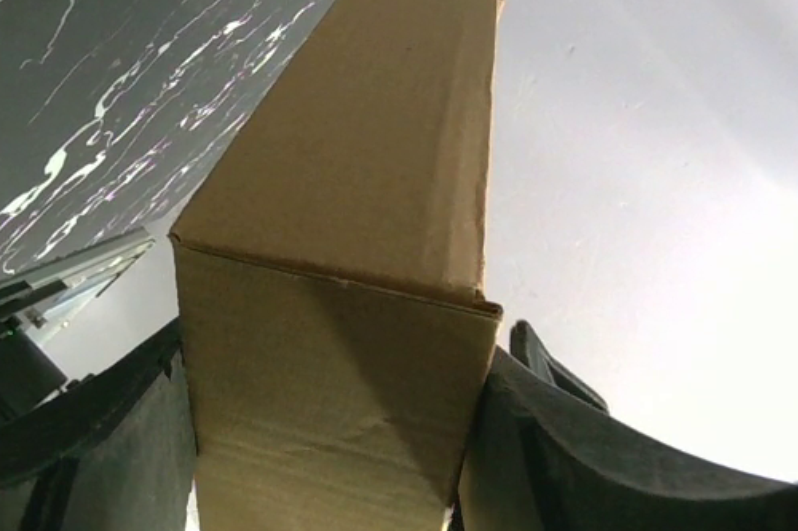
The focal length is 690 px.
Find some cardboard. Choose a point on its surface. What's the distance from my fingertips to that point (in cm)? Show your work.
Where the fingertips would meet: pixel (322, 331), depth ≈ 14.9 cm
Cardboard: pixel (339, 318), depth ≈ 10.3 cm
Ahead = object depth - fingertip depth = 10.3 - 14.9 = -4.6 cm
Right of the fingertips ≈ 0.3 cm
Down from the fingertips ≈ -0.7 cm
Straight-line distance = √(ahead² + right² + down²) = √((-4.6)² + 0.3² + (-0.7)²) = 4.7 cm
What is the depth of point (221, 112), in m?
0.482
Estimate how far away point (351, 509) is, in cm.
13.0
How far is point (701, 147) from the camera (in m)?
0.680
